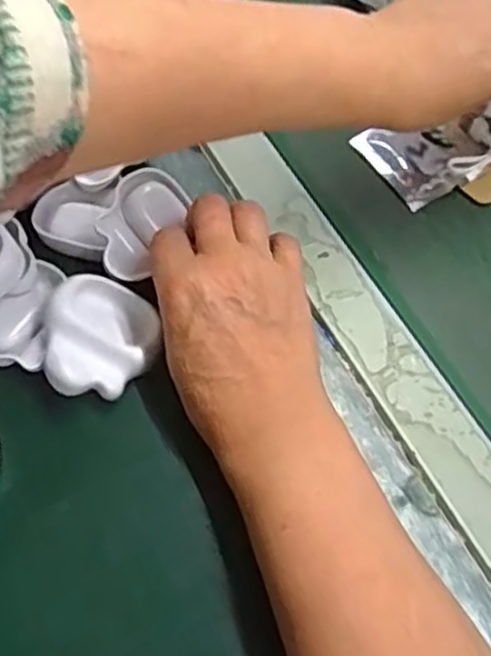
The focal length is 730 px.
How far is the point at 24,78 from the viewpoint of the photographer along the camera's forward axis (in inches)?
9.71

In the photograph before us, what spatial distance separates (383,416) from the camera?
37.9 cm

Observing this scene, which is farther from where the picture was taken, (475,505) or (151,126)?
(475,505)

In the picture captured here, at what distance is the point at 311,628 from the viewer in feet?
0.922

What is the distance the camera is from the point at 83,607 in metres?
0.337

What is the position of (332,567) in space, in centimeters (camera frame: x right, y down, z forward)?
(3.3, 9.0, 28.8)

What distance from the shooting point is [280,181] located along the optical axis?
1.468 ft

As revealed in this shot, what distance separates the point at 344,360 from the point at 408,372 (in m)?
0.034

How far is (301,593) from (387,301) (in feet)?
0.605

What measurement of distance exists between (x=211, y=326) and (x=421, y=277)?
0.505ft

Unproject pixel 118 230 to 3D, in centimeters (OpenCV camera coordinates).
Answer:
(-7.1, -5.5, 40.0)

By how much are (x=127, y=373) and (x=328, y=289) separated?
12.3 cm

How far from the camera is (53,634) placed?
0.331 m

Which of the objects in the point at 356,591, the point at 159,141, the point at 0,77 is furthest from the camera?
the point at 159,141

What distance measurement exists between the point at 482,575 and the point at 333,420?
0.099 m

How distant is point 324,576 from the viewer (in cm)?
28.7

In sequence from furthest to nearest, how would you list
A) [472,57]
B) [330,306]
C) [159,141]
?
[330,306] > [472,57] > [159,141]

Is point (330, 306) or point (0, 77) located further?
point (330, 306)

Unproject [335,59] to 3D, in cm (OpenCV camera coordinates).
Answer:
(4.0, -12.0, 31.8)

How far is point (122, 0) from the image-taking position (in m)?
0.279

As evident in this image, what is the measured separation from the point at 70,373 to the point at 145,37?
16.7cm

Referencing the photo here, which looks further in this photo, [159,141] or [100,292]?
[100,292]

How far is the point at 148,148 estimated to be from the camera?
0.319 meters
